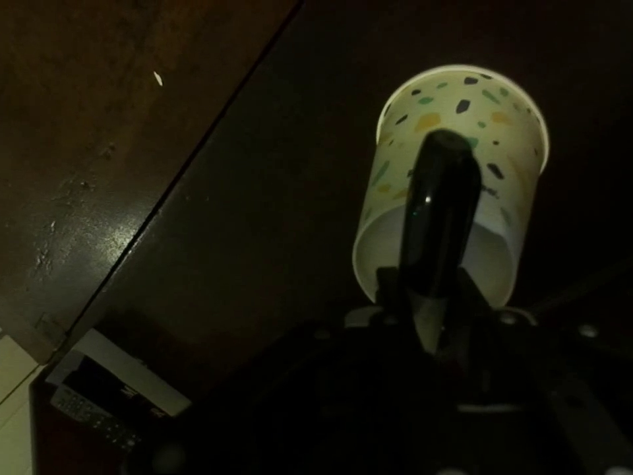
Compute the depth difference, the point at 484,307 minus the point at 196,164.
-20.2cm
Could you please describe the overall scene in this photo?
The photo shows a dimly lit, dark brown surface with a seam running diagonally across it. A pale paper cup with a speckled pattern lies on its side, with a glossy black pen-like object held by a dark gripper in front of it. A small box-like item with dark and white parts is near the lower left corner.
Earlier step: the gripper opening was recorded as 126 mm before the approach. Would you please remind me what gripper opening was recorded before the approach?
126 mm
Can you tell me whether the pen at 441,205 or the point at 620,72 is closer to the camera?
the pen at 441,205
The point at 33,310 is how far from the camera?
52.6cm
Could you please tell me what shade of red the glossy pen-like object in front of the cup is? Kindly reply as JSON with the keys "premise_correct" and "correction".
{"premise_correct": false, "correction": "The glossy pen-like object is black, not red."}
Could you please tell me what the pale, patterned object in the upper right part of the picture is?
It is a paper cup with a speckled pattern.
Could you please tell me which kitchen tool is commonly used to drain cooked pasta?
A colander
